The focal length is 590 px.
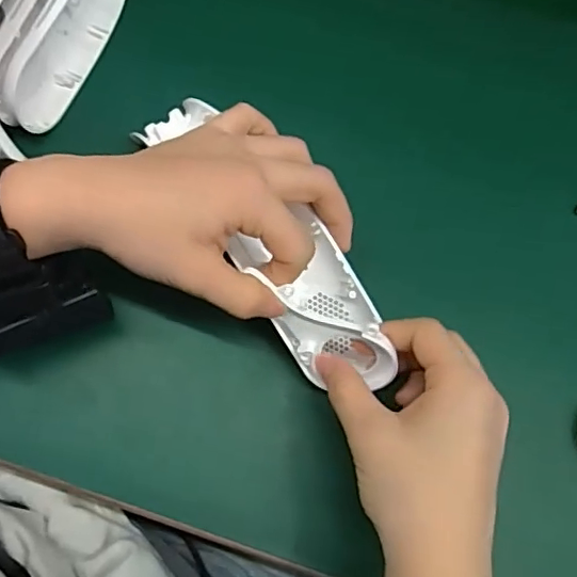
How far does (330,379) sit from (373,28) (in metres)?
0.27

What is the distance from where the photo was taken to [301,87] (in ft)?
1.45

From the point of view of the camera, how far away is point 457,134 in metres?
0.42

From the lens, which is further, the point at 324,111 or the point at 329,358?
the point at 324,111

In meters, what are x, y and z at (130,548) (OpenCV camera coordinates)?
(-0.109, 0.179, 0.394)

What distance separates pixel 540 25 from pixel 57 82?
0.33 metres

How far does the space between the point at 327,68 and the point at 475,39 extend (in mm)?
101

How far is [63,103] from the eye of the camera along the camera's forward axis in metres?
0.37

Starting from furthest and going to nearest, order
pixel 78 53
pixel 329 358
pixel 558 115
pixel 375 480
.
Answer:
1. pixel 558 115
2. pixel 78 53
3. pixel 329 358
4. pixel 375 480

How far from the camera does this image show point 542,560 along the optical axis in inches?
13.34

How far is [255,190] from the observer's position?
0.903 ft

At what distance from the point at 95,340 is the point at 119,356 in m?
0.02

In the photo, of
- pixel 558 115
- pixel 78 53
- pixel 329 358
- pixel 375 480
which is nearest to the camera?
pixel 375 480

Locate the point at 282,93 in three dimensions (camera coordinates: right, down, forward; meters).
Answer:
(-0.007, -0.143, 0.444)

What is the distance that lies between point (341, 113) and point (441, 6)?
0.324ft

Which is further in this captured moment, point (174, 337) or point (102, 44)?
point (102, 44)

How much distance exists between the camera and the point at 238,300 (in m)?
0.28

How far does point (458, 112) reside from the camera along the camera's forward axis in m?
0.42

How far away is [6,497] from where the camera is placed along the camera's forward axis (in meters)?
0.40

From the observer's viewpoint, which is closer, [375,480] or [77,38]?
[375,480]

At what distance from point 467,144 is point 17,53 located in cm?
29.2

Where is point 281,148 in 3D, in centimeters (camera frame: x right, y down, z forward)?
(-0.5, -7.1, 30.6)

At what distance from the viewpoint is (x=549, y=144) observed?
1.349 ft
